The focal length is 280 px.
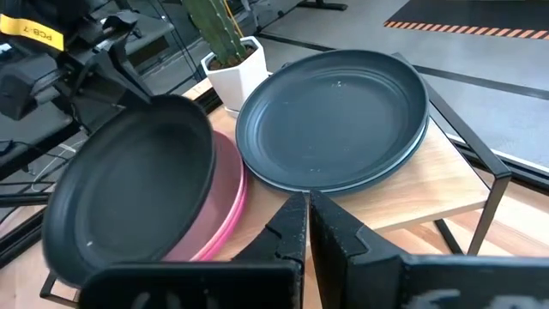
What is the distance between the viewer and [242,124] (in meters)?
0.31

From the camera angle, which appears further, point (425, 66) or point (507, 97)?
point (425, 66)

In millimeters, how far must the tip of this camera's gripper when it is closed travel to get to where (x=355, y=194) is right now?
166

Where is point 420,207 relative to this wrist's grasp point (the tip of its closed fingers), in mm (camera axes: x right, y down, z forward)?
(108, 25, 126)

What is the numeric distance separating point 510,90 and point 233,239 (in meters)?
2.02

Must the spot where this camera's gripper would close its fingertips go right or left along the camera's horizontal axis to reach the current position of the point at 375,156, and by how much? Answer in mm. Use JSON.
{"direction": "right", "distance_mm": 75}

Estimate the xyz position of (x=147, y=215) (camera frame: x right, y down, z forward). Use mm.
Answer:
(-123, 56, 257)

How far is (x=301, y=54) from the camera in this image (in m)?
2.78

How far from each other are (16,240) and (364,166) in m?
0.76

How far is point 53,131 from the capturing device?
0.84 m

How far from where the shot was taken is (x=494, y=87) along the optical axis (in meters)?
1.69

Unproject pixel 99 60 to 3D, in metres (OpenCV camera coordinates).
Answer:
(-0.176, -0.093, 0.269)

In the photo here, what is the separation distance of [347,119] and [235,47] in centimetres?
37.4

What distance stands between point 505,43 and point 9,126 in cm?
276.6

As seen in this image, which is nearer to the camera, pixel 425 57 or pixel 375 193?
pixel 375 193

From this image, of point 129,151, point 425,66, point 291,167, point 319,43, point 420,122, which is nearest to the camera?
point 420,122

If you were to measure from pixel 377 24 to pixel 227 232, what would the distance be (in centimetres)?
298.5

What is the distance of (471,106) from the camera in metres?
1.64

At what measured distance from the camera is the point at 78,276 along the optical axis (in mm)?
225

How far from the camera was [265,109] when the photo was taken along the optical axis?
1.091 feet

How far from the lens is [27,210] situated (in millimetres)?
667

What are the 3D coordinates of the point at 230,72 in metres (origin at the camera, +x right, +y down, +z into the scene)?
(-0.102, -0.168, 0.563)

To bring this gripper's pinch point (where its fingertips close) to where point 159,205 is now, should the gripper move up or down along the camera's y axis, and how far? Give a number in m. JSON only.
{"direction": "down", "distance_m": 0.029}

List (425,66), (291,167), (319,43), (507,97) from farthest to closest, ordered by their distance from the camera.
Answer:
1. (319,43)
2. (425,66)
3. (507,97)
4. (291,167)

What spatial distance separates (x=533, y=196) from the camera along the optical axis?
35.2 cm

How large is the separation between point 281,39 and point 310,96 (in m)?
3.10

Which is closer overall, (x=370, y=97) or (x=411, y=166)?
(x=411, y=166)
